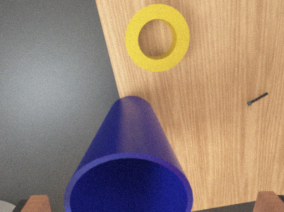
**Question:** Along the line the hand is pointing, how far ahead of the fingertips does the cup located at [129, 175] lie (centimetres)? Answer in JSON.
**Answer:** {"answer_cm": 5.6}

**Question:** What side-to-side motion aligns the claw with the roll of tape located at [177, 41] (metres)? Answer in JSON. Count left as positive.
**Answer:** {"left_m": -0.026}

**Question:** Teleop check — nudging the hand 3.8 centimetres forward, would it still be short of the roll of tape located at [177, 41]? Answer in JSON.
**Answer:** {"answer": true}

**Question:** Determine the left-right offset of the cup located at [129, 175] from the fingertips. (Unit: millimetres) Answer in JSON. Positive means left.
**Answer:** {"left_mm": 15}

